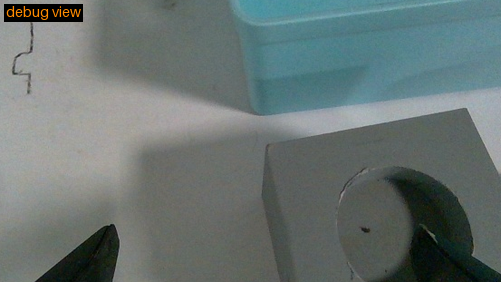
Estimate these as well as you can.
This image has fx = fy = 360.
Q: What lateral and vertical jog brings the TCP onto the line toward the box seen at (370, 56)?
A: 66 mm to the right, then 20 mm up
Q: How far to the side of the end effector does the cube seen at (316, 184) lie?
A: 28 mm to the right
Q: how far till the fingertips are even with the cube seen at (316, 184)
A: 41 mm
